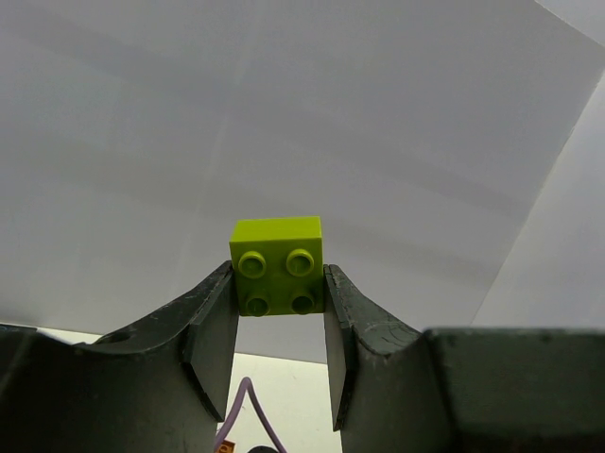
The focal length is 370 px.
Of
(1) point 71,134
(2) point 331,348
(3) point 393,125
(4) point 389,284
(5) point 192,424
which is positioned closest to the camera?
(5) point 192,424

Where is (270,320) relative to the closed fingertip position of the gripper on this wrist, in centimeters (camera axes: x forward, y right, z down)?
(71.4, -5.2, 19.3)

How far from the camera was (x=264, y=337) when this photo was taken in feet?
2.87

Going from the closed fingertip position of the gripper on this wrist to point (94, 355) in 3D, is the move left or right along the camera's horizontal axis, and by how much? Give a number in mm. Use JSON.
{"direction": "left", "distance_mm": 19}

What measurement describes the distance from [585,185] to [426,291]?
1.467ft

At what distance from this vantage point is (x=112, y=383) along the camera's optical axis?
0.05 m

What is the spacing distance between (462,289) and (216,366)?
102.8 cm

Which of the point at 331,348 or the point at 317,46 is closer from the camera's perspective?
the point at 331,348

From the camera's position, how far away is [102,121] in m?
0.63

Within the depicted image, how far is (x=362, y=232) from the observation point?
85.3 cm

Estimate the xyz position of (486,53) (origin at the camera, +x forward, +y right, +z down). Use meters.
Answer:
(0.786, 0.409, -0.379)

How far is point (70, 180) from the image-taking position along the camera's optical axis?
64.5 centimetres

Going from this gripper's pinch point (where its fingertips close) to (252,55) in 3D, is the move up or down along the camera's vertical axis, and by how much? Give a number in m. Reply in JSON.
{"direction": "up", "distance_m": 0.330}

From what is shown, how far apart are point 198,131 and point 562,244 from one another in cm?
87.2

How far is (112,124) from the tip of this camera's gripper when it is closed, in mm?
609

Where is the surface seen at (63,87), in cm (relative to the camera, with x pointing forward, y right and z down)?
(59.6, -37.6, -23.2)

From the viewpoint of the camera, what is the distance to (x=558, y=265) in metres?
0.88

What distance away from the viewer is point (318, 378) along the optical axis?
2.881 ft

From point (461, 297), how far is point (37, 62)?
1067 millimetres

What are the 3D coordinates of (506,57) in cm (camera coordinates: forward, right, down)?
(80.3, 46.2, -38.0)

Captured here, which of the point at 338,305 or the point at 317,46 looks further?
the point at 317,46

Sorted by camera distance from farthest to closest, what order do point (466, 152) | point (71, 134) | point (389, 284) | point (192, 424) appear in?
point (389, 284) > point (466, 152) > point (71, 134) > point (192, 424)

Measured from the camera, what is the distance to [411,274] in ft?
3.07

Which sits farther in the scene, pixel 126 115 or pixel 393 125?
pixel 393 125

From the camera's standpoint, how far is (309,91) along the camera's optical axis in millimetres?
710

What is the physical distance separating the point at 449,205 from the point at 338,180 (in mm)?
304

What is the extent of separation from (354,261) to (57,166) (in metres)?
0.63
